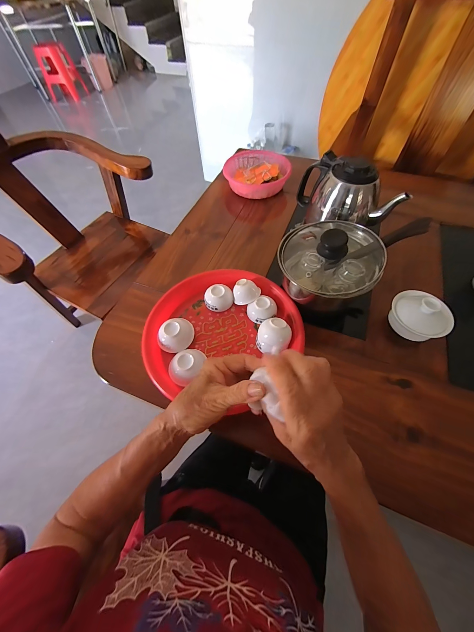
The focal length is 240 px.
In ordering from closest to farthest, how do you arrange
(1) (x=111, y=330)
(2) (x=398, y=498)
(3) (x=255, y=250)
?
1. (2) (x=398, y=498)
2. (1) (x=111, y=330)
3. (3) (x=255, y=250)

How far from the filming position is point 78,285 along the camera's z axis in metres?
0.928

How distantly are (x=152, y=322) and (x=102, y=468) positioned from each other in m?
0.209

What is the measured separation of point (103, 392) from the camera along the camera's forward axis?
1083 mm

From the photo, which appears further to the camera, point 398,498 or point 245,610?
point 398,498

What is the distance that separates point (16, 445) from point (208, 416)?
3.987 ft

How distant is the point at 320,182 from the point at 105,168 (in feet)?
2.917

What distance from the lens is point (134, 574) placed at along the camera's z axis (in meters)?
0.242

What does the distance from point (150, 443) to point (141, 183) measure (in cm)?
210.2

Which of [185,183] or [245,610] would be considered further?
[185,183]

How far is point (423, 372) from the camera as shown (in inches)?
14.71

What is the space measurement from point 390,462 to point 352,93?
61.58 inches

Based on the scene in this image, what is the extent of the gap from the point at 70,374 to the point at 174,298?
3.218 ft

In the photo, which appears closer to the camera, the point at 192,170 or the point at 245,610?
the point at 245,610

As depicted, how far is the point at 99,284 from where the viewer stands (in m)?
0.939

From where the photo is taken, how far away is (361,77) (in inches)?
43.37

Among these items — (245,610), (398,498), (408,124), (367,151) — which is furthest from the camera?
(367,151)

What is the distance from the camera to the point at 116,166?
88.7 centimetres

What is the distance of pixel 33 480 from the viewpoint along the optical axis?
93.1 centimetres

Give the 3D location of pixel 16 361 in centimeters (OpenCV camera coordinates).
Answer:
(-108.8, 22.6, 117.7)

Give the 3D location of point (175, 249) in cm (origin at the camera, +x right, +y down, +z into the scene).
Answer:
(-13.6, -14.8, 52.8)

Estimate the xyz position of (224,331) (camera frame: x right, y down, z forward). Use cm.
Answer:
(-2.1, 2.8, 41.7)

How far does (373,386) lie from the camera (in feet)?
1.172
